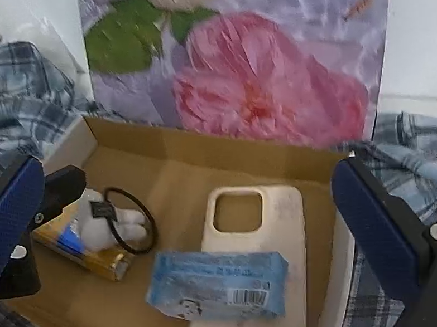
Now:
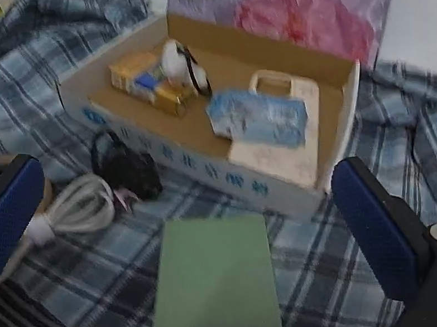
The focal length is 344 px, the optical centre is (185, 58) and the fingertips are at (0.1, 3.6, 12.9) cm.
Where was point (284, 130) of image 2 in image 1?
[254, 312]
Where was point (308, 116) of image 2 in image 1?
[289, 266]
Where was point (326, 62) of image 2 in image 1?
[306, 159]
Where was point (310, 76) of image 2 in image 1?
[287, 177]
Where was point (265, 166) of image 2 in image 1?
out of view
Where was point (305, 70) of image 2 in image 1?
[279, 171]
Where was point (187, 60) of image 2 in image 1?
[109, 223]
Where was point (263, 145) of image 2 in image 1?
[230, 324]
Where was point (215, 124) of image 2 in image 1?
[163, 310]
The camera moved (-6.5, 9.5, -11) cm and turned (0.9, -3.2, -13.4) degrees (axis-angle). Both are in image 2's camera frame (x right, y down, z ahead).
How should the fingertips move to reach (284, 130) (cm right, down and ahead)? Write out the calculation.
Match in image 1: (254, 312)
Lens distortion: too large to triangulate
Depth ≈ 25.7 cm
Right of the camera ≈ 7.8 cm
Down from the camera ≈ 5.6 cm
Offset = (right, down, depth) - fingertips = (7.8, 5.6, 25.7) - (0.1, 3.6, 12.9) = (7.7, 2.0, 12.8) cm
Is that point where the fingertips would close? no
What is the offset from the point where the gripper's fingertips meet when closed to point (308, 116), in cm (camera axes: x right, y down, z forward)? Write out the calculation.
Match in image 1: (289, 266)
Lens distortion: too large to triangulate
Depth ≈ 29.8 cm
Right of the camera ≈ 11.4 cm
Down from the camera ≈ 5.3 cm
Offset = (right, down, depth) - fingertips = (11.4, 5.3, 29.8) - (0.1, 3.6, 12.9) = (11.3, 1.7, 16.9) cm
Is that point where the fingertips would close? no
